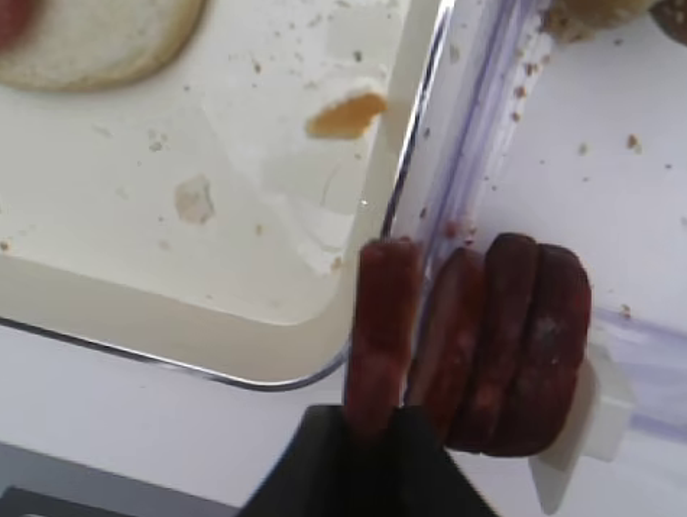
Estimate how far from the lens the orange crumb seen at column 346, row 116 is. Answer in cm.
20.1
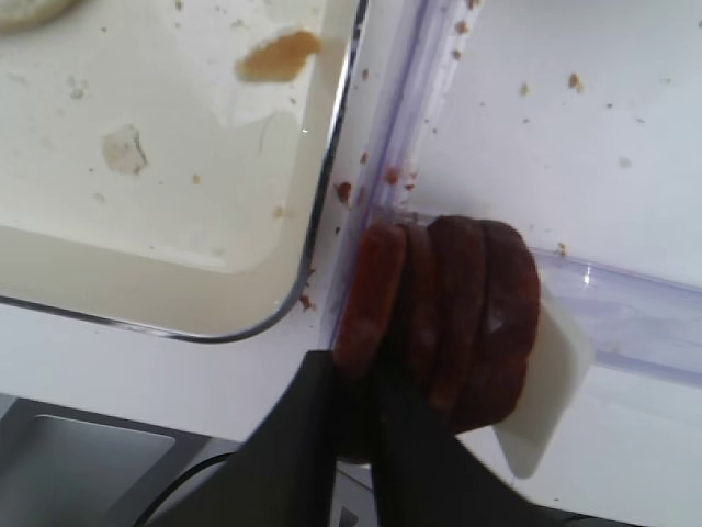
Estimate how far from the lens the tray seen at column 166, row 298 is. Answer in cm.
16.0
